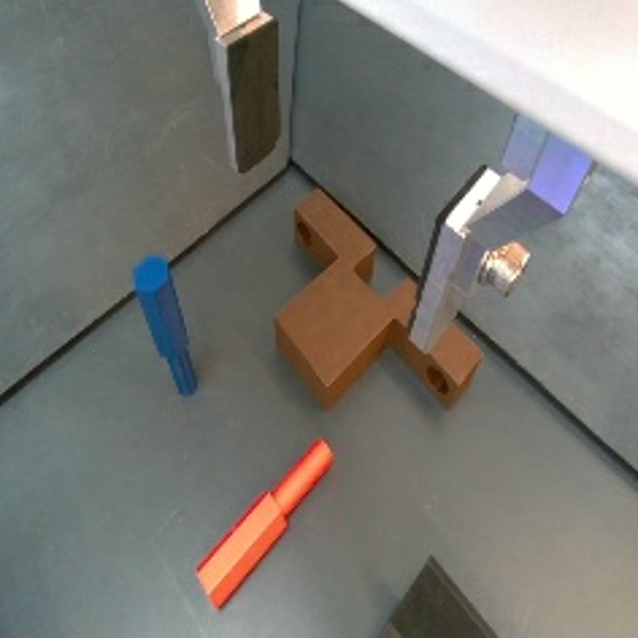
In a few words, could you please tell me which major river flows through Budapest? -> The Danube River
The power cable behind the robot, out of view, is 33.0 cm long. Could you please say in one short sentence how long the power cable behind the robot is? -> The power cable is 33.0 cm long.
Give me the range from the camera to the surface at 404,466. -> 0.302 m
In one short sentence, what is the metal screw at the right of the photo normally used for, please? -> A screw is normally used to fasten parts together.
Given the surface at 101,147 and the surface at 312,79, return the one farther from the camera. -> the surface at 312,79
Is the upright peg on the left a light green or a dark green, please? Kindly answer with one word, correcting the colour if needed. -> Blue
The red bar @ 266,525 — depth? -> 0.260 m
Now find how far the surface at 601,304 is from the red bar @ 266,525. -> 0.262 m
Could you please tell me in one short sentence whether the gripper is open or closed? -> The gripper is open.
